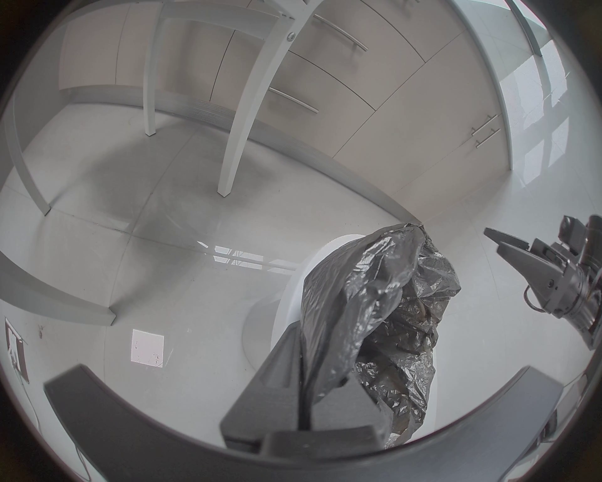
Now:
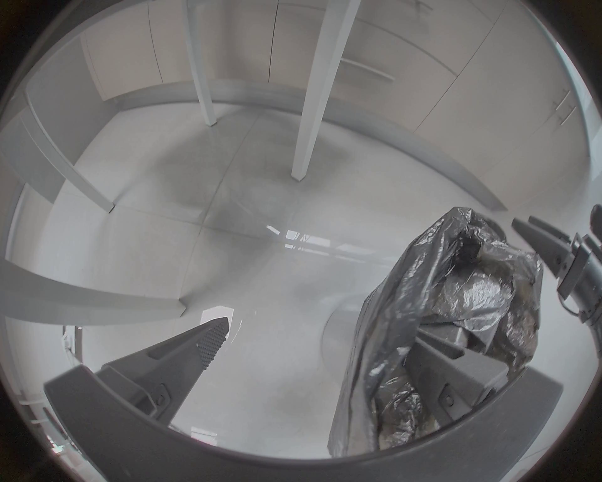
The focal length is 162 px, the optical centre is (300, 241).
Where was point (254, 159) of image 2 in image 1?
[185, 173]
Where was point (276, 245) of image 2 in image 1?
[199, 255]
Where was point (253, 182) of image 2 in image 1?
[181, 195]
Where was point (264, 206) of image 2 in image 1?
[190, 218]
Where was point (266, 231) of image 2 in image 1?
[192, 242]
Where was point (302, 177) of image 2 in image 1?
[227, 193]
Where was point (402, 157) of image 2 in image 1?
[322, 179]
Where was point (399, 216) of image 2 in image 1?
[314, 230]
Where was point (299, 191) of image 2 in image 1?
[223, 206]
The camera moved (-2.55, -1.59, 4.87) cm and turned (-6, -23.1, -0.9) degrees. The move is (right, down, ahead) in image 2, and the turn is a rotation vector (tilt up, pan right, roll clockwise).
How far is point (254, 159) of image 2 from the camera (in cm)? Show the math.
Match in image 1: (185, 173)
Lens distortion: too large to triangulate
Depth by eye ~ 36.5 cm
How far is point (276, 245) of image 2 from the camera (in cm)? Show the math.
Match in image 1: (199, 255)
Lens distortion: too large to triangulate
Depth by eye ~ 30.4 cm
